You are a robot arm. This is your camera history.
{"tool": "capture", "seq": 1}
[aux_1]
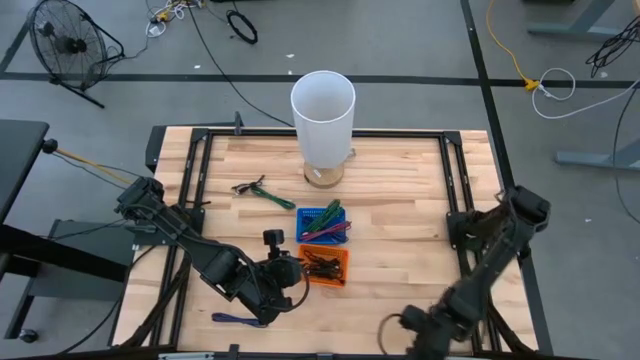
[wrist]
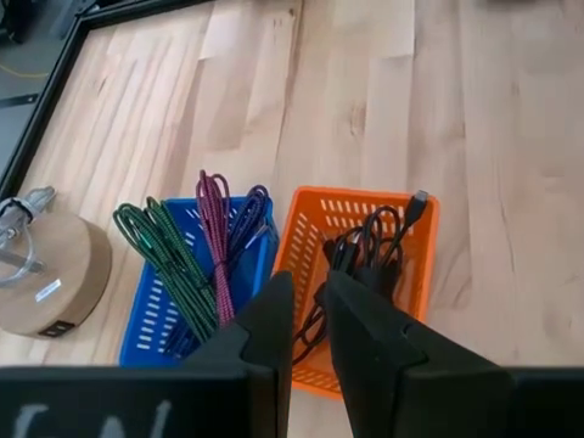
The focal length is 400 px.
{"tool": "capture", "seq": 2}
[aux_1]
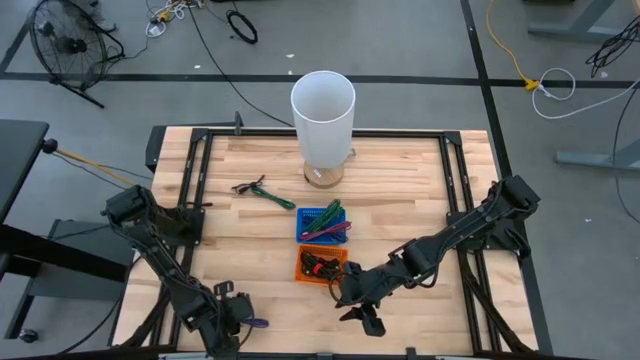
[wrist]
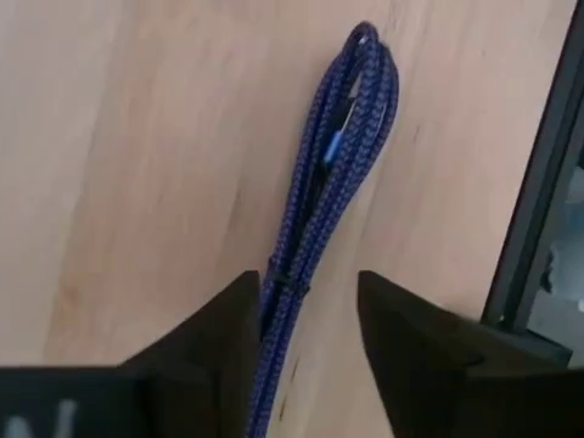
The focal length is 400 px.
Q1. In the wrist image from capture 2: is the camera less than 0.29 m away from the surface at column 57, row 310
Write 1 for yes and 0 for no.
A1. 1

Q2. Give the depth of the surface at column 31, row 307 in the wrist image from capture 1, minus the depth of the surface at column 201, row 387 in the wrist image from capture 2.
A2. 0.348 m

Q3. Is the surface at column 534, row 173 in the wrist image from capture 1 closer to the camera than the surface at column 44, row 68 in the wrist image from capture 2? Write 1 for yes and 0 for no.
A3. 0

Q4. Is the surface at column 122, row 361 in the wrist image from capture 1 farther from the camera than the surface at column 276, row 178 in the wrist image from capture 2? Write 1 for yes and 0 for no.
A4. 1

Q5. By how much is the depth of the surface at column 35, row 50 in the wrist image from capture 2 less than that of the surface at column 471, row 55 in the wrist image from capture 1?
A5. 0.290 m

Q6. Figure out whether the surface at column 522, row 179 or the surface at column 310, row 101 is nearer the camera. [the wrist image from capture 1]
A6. the surface at column 522, row 179

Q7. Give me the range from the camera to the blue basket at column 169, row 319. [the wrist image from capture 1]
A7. approximately 0.355 m

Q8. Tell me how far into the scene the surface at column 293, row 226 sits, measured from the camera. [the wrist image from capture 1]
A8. approximately 0.322 m

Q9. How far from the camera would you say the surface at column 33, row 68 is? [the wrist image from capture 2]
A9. approximately 0.115 m

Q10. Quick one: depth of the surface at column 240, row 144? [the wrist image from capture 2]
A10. approximately 0.133 m

